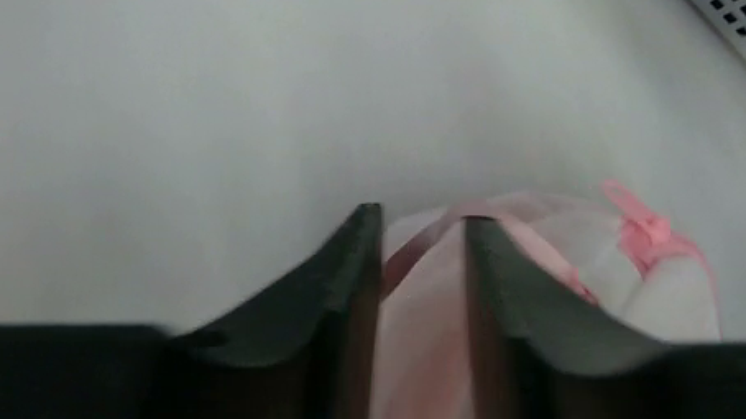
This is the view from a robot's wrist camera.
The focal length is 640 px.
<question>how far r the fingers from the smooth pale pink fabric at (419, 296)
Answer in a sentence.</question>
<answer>From the end effector fingertips to the smooth pale pink fabric at (419, 296) it is 67 mm.</answer>
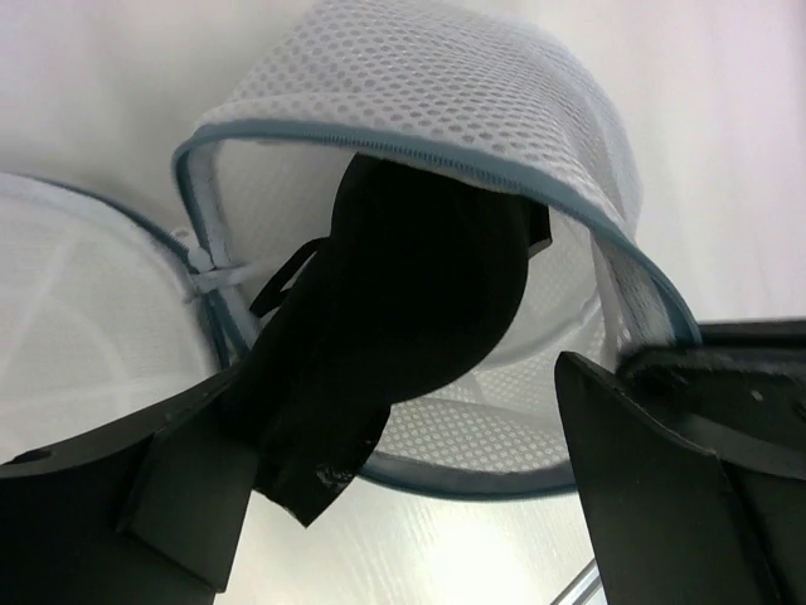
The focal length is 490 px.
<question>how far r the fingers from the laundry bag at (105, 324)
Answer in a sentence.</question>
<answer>From the end effector fingertips to the laundry bag at (105, 324) it is 125 mm.</answer>
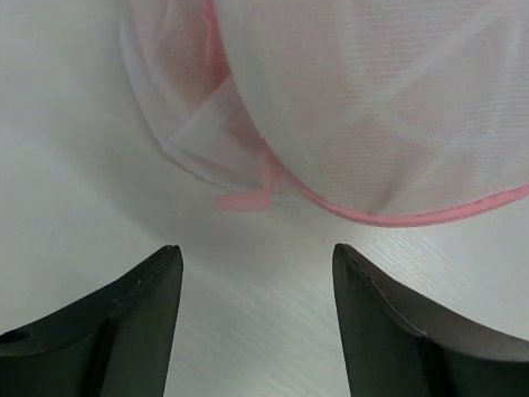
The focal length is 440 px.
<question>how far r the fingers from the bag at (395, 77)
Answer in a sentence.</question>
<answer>From the end effector fingertips to the bag at (395, 77) it is 72 mm.</answer>
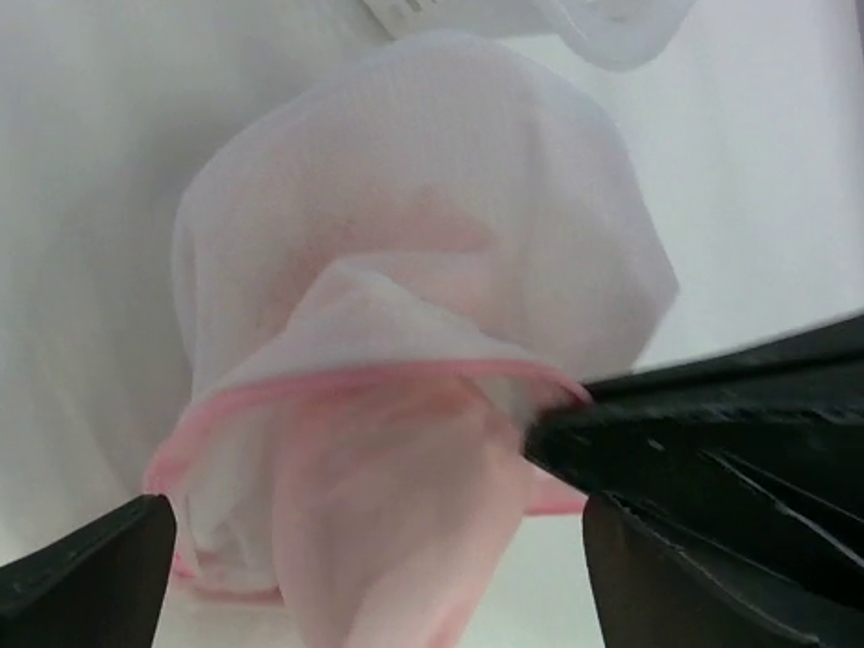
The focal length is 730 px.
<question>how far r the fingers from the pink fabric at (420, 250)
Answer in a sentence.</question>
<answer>From the end effector fingertips to the pink fabric at (420, 250) it is 70 mm.</answer>
